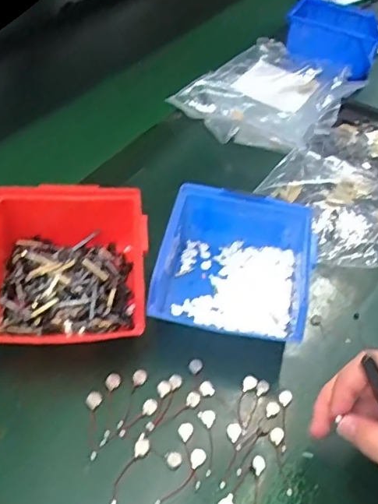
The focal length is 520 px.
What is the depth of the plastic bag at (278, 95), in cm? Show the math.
Edge pixels: (167, 101), (365, 81)
Physical span: about 26.6 cm
Span in pixels = sqrt((365 - 167)^2 + (101 - 81)^2) = 199 px
Depth = focal length * physical span / span in pixels = 520 * 26.6 / 199 = 69.5 cm
